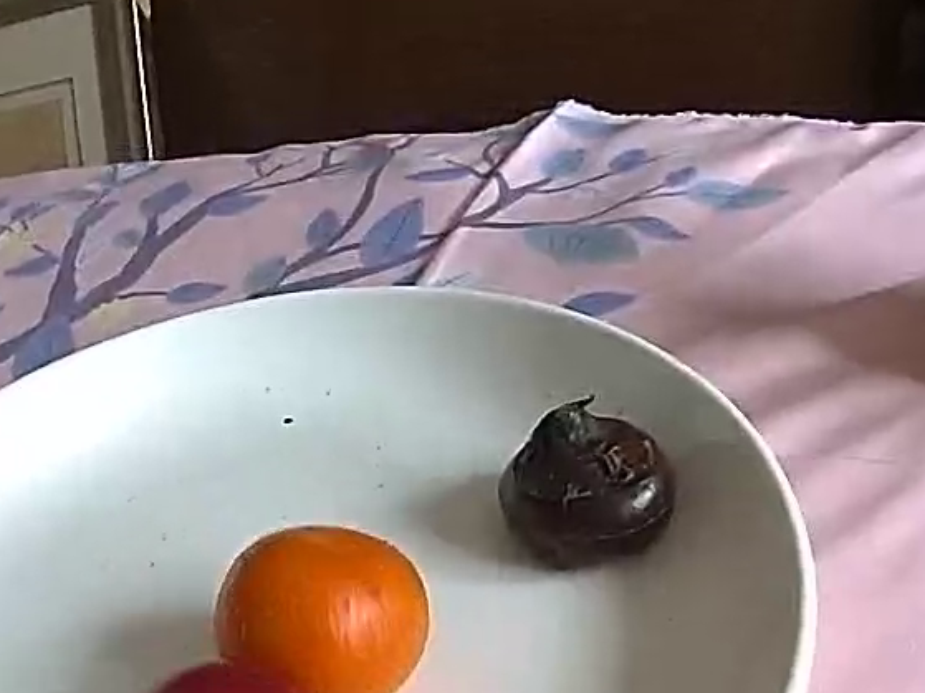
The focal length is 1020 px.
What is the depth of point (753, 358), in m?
0.314
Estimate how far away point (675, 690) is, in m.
0.203
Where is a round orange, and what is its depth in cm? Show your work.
Location: (326, 609)
Edge pixels: (234, 562), (419, 659)
Span in pixels = √((419 - 234)² + (659 - 562)²) = 209 px
Real span ≈ 4.4 cm
Depth = focal length × real span / span in pixels = 1020 × 4.4 / 209 = 21.5 cm
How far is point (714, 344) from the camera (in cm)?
32.2
